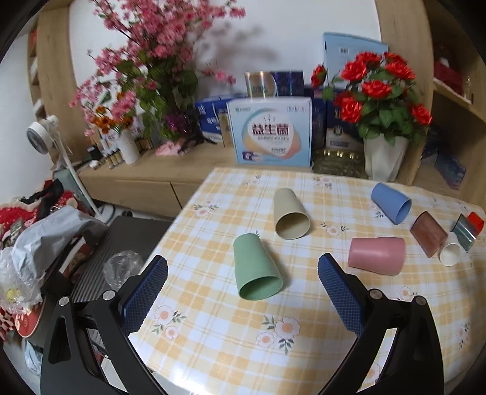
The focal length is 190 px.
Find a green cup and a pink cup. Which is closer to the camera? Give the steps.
Green cup: at (252, 261), depth ≈ 27.3 cm
Pink cup: at (382, 255), depth ≈ 23.8 cm
Compare the depths: 23.8 < 27.3
Closer to the camera: pink cup
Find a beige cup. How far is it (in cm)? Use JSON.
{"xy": [294, 225], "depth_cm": 38.1}
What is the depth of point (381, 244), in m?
0.249
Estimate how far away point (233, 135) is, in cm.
62.3
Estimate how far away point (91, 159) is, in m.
1.170
